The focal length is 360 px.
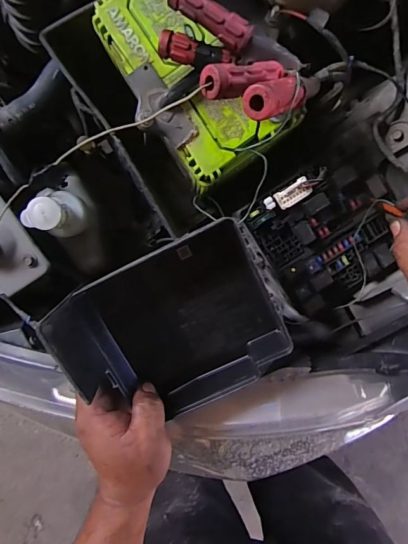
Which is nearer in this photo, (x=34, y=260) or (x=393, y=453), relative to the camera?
(x=34, y=260)

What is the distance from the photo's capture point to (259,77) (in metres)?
0.276

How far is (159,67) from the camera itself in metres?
0.340

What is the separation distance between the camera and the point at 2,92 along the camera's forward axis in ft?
1.618

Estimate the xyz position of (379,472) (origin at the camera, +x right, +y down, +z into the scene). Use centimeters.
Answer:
(62.8, 71.6, 129.5)

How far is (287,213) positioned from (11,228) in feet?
1.019

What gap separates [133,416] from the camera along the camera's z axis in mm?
322

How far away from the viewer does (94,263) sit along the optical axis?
1.716 feet

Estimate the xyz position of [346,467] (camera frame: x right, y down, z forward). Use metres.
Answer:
(0.497, 0.683, 1.268)

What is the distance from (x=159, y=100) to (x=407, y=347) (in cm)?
34.4

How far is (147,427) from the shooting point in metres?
0.314

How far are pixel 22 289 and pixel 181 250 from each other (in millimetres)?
219

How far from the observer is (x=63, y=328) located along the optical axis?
0.284m

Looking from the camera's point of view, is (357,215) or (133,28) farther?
(357,215)

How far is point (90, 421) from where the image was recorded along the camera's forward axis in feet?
1.048

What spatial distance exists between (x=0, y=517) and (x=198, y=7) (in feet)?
5.326

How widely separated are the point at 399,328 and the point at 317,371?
90 millimetres

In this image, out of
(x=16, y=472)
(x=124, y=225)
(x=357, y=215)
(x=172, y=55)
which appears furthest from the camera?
(x=16, y=472)

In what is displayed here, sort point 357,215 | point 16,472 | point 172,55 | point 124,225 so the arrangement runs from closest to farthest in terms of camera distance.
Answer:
point 172,55 → point 357,215 → point 124,225 → point 16,472

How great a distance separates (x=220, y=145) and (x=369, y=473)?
136.9cm

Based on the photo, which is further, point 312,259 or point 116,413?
point 312,259

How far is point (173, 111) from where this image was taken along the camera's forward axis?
1.125 feet

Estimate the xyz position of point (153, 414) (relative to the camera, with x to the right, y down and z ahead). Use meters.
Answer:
(-0.045, 0.125, 0.318)
